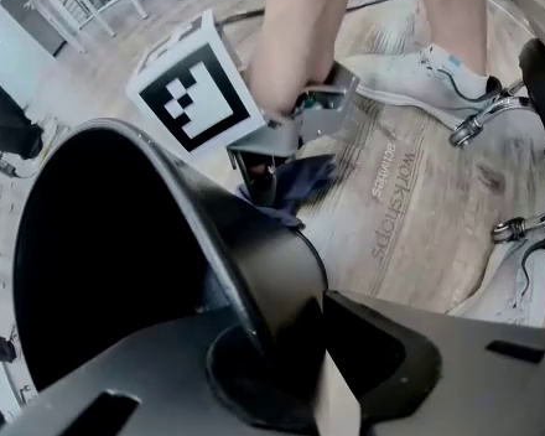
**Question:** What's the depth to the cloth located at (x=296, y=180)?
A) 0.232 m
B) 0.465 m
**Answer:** A)

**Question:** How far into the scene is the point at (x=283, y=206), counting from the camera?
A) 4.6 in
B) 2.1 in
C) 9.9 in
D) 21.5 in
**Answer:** C)

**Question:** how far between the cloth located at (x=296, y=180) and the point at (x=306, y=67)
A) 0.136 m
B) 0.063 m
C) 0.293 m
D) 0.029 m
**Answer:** A)

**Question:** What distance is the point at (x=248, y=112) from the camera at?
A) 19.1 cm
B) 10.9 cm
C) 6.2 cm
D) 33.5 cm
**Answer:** B)

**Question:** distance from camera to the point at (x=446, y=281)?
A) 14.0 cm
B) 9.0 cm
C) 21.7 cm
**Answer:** C)

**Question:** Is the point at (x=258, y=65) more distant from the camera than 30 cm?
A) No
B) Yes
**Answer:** A)

